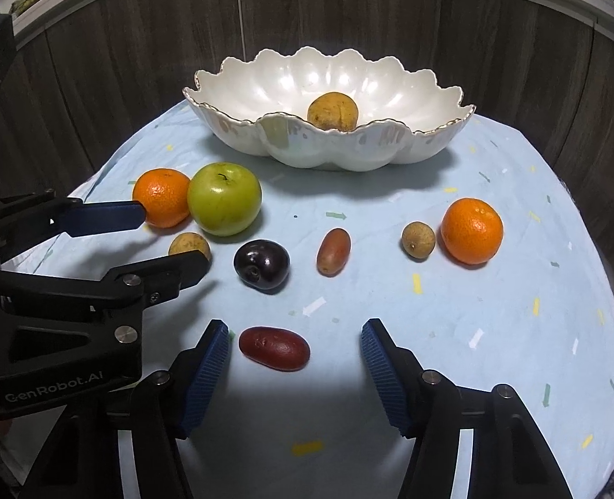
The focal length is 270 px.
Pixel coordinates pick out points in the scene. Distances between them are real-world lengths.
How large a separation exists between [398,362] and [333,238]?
3.36 inches

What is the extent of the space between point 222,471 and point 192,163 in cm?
24.1

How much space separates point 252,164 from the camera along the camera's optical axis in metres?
0.227

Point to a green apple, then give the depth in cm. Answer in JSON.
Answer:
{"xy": [224, 198], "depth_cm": 14.7}

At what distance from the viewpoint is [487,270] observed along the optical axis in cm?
15.5

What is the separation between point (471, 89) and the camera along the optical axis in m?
0.419

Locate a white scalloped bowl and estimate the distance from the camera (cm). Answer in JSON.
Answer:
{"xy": [378, 156], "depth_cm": 16.5}

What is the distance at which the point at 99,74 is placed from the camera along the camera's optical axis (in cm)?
32.3

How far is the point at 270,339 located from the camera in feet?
0.380

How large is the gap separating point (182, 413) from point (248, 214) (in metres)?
0.117

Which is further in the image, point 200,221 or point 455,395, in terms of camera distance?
point 200,221

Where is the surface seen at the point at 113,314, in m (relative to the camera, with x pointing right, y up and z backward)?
(-0.063, -0.021, -0.070)

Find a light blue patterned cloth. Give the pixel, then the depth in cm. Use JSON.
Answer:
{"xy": [488, 346], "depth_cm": 12.1}

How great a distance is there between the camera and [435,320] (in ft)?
0.441

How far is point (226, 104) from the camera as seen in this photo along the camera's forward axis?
259 mm

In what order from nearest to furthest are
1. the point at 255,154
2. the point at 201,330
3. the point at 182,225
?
the point at 201,330, the point at 182,225, the point at 255,154

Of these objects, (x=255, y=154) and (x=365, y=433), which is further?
(x=255, y=154)

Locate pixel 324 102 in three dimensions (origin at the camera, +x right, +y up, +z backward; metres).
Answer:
(0.017, 0.137, -0.227)

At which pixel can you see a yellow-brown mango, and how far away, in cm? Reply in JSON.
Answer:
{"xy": [332, 111], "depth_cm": 22.1}

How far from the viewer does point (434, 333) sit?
5.09 inches

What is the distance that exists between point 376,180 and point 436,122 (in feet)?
0.353

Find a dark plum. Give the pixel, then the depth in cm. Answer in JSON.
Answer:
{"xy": [261, 264], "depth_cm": 13.5}
